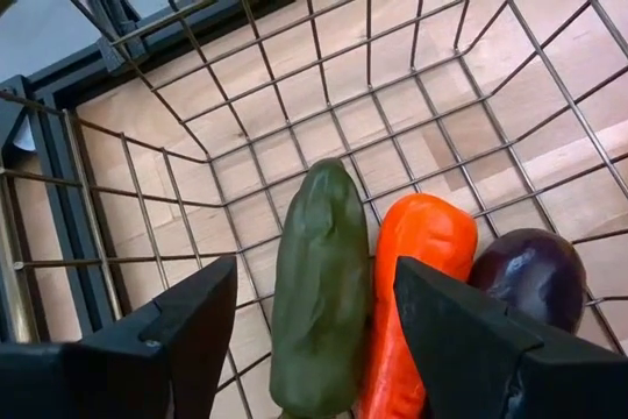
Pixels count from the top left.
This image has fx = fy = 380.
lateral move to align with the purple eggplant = Right 9 cm.
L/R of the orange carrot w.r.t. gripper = Right.
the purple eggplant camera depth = 15 cm.
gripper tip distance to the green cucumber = 6 cm.
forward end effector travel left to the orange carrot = 5 cm.
